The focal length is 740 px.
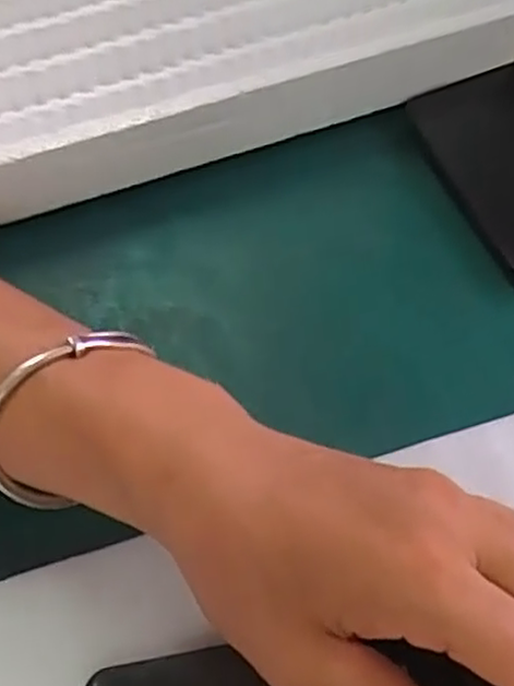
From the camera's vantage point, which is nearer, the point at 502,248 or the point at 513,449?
the point at 513,449

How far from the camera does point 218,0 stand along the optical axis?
0.373m

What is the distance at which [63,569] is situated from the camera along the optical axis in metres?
0.248

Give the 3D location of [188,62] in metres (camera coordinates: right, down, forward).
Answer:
(-0.030, -0.120, 0.350)

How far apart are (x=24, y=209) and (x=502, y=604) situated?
25.3 cm

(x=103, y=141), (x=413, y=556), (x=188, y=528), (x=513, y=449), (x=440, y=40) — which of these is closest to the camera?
(x=413, y=556)

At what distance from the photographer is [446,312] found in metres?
0.306

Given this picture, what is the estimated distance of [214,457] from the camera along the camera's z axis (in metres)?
0.213

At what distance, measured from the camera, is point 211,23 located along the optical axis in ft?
1.192

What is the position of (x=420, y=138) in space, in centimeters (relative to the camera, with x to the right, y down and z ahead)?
(7.8, -9.3, 36.4)

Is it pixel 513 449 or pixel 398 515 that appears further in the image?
pixel 513 449

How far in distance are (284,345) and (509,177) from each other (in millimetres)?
133

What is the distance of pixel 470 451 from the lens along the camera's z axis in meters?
0.272

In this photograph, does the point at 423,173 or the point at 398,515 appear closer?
the point at 398,515

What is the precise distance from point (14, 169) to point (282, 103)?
116 millimetres

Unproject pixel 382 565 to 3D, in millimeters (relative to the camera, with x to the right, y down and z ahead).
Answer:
(31, 56, 178)

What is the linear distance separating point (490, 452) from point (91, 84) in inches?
9.08

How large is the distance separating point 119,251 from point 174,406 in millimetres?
125

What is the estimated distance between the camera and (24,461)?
230 millimetres

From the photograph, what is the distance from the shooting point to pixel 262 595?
0.634 feet

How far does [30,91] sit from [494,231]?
210 mm

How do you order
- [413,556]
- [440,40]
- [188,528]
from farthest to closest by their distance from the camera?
1. [440,40]
2. [188,528]
3. [413,556]

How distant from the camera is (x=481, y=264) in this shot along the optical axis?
32.4 cm
